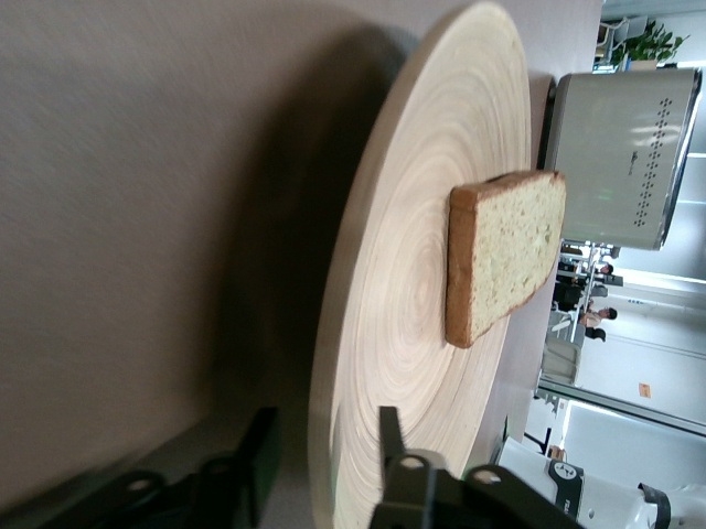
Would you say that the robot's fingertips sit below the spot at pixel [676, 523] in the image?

no

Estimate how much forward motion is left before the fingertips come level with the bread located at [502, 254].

13.1 centimetres

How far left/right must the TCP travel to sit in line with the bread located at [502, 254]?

10.9 centimetres to the right

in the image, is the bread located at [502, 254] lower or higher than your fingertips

higher

